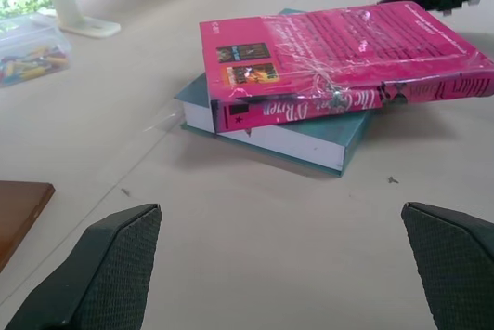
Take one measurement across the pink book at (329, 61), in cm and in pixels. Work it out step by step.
True size ≈ 22.0 cm
Opposite edges: (207, 77), (471, 44)
Size in pixels = √((471 - 207)² + (77 - 44)²) = 266 px
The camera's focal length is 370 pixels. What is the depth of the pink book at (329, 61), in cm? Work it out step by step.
Distance from the camera = focal length × true size / size in pixels = 370 × 22.0 / 266 = 30.6 cm
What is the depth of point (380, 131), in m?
0.325
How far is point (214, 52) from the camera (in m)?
0.317
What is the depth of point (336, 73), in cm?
28.6
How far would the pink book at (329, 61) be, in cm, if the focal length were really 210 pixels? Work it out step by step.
Distance from the camera = focal length × true size / size in pixels = 210 × 22.0 / 266 = 17.4 cm
